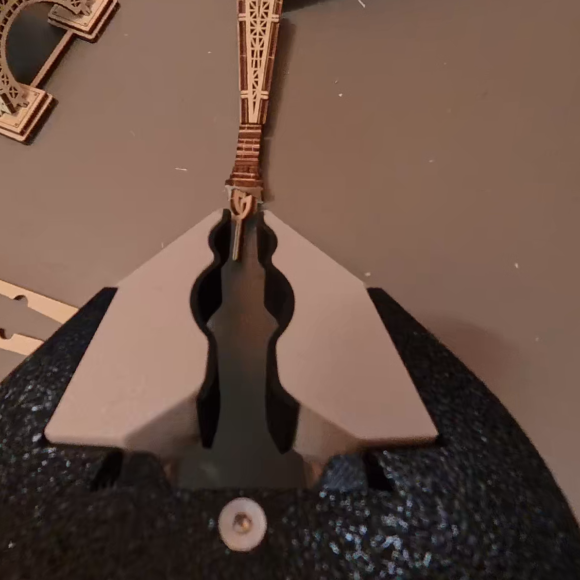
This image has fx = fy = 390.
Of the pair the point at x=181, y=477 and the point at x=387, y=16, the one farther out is the point at x=387, y=16.
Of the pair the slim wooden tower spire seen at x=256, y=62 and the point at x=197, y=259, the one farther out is the slim wooden tower spire seen at x=256, y=62.
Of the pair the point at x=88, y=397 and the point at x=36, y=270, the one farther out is the point at x=36, y=270.
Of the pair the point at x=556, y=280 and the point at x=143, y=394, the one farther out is the point at x=556, y=280.
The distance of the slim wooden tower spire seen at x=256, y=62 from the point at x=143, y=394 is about 0.141 m.
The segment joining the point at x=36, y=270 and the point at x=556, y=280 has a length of 0.202 m.
